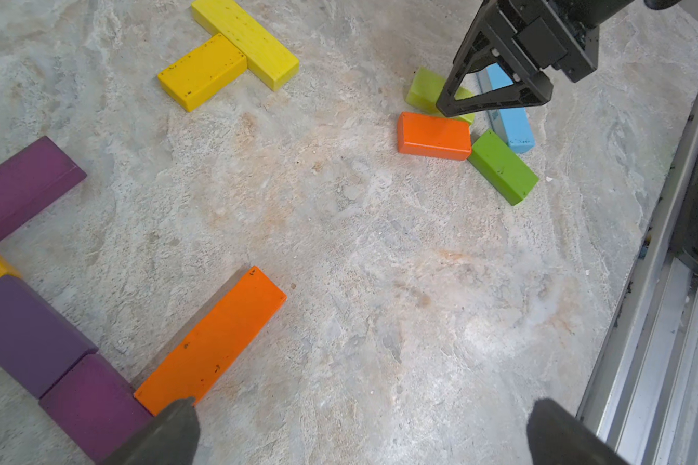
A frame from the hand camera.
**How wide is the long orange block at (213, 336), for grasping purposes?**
It's about 29 mm across.

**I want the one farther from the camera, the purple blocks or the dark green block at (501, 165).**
The dark green block is the more distant one.

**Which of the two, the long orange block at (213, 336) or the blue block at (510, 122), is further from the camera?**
The blue block is further away.

